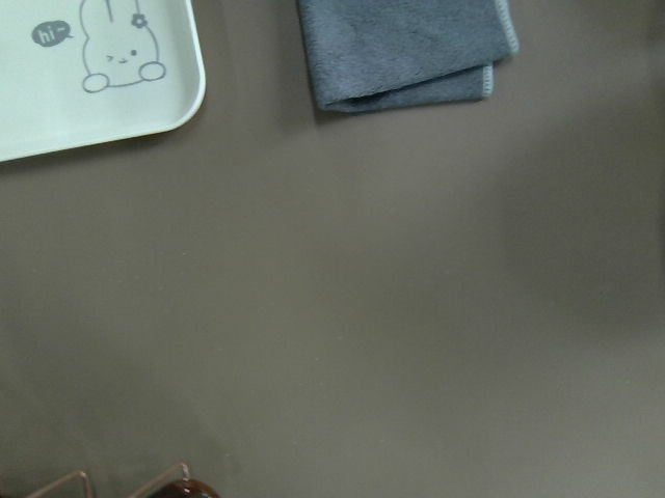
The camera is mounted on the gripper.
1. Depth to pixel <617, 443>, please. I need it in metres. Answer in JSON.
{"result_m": 0.336}
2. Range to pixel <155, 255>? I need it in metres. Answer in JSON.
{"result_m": 0.345}
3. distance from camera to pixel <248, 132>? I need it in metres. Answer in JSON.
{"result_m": 0.327}
